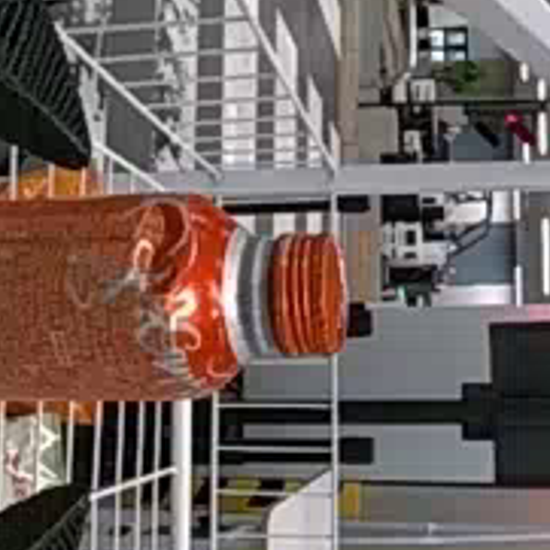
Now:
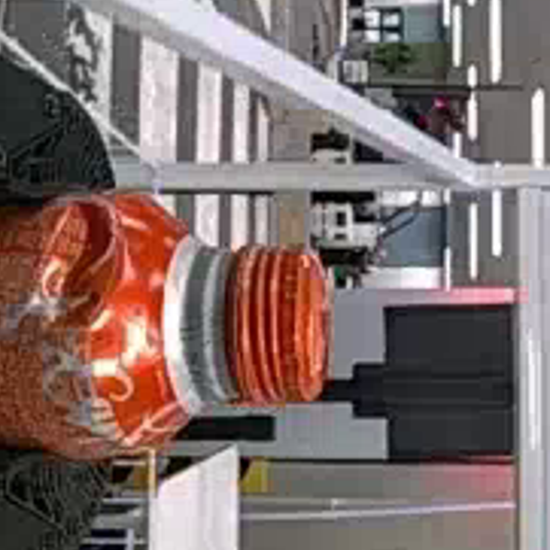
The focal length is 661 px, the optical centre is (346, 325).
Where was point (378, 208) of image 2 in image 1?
[447, 226]
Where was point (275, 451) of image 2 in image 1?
[372, 473]
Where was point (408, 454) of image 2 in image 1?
[515, 477]
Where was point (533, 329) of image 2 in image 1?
out of view
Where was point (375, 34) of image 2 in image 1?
[440, 54]
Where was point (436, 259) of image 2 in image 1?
[506, 277]
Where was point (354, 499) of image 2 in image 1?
[450, 525]
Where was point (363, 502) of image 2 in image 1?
[459, 528]
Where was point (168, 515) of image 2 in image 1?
[281, 541]
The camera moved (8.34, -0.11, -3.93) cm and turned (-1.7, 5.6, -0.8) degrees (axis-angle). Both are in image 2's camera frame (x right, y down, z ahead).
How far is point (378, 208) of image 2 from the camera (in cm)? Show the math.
In image 1: (447, 226)
Lens distortion: small
Corrected for the turn = (447, 226) rotated by (1.7, -5.6, 0.8) degrees = (383, 208)
Disparity in x = 383 - 378 = 5 px, too small to triangulate
Estimated depth ≈ 822.8 cm
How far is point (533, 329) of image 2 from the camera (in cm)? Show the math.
In image 1: out of view, so can't triangulate
Estimated depth ≈ 43.1 cm
